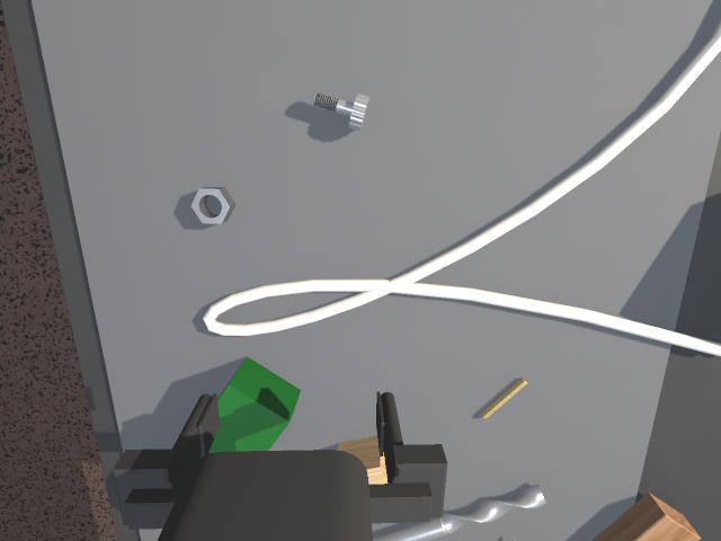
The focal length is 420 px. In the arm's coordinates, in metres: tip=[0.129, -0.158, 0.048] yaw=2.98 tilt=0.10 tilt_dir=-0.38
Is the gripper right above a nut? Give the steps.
Nut: at (205, 212)
Going straight down, the gripper lands at: (319, 342)
Error right in the picture ~ -0.053 m
Error up in the picture ~ 0.069 m
Picture right, in the arm's axes = (cos(yaw), sin(yaw)) = (cos(2.98), sin(2.98)) = (-0.987, 0.161)
Picture up, in the arm's axes = (-sin(yaw), cos(yaw)) = (-0.161, -0.987)
Move = error right * picture right + error up * picture up = -0.053 * (-0.987, 0.161) + 0.069 * (-0.161, -0.987) = (0.041, -0.077) m
Target = tip + move = (0.129, -0.158) + (0.041, -0.077) = (0.170, -0.235) m
Distance to move = sqrt(0.041**2 + (-0.077)**2) = 0.087 m
Lined up (within 0.02 m)? 0.087 >= 0.02, so no
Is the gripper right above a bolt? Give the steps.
Bolt: at (345, 107)
Going straight down, the gripper lands at: (319, 342)
Error right in the picture ~ 0.014 m
Error up in the picture ~ 0.116 m
Picture right, in the arm's axes = (cos(yaw), sin(yaw)) = (cos(2.98), sin(2.98)) = (-0.987, 0.161)
Picture up, in the arm's axes = (-sin(yaw), cos(yaw)) = (-0.161, -0.987)
Move = error right * picture right + error up * picture up = 0.014 * (-0.987, 0.161) + 0.116 * (-0.161, -0.987) = (-0.032, -0.112) m
Target = tip + move = (0.129, -0.158) + (-0.032, -0.112) = (0.097, -0.270) m
Distance to move = sqrt((-0.032)**2 + (-0.112)**2) = 0.116 m
Lined up (within 0.02 m)? 0.116 >= 0.02, so no
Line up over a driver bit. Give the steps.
Driver bit: at (504, 398)
Going straight down, the gripper lands at: (319, 342)
Error right in the picture ~ 0.097 m
Error up in the picture ~ -0.026 m
Picture right, in the arm's axes = (cos(yaw), sin(yaw)) = (cos(2.98), sin(2.98)) = (-0.987, 0.161)
Picture up, in the arm's axes = (-sin(yaw), cos(yaw)) = (-0.161, -0.987)
Move = error right * picture right + error up * picture up = 0.097 * (-0.987, 0.161) + (-0.026) * (-0.161, -0.987) = (-0.092, 0.041) m
Target = tip + move = (0.129, -0.158) + (-0.092, 0.041) = (0.037, -0.117) m
Distance to move = sqrt((-0.092)**2 + 0.041**2) = 0.101 m
Already lined up (within 0.02 m)? 0.101 >= 0.02, so no
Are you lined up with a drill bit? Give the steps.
Drill bit: at (456, 521)
Going straight down, the gripper lands at: (319, 342)
Error right in the picture ~ 0.078 m
Error up in the picture ~ -0.105 m
Picture right, in the arm's axes = (cos(yaw), sin(yaw)) = (cos(2.98), sin(2.98)) = (-0.987, 0.161)
Picture up, in the arm's axes = (-sin(yaw), cos(yaw)) = (-0.161, -0.987)
Move = error right * picture right + error up * picture up = 0.078 * (-0.987, 0.161) + (-0.105) * (-0.161, -0.987) = (-0.060, 0.116) m
Target = tip + move = (0.129, -0.158) + (-0.060, 0.116) = (0.069, -0.042) m
Distance to move = sqrt((-0.060)**2 + 0.116**2) = 0.131 m
Lined up (within 0.02 m)? 0.131 >= 0.02, so no
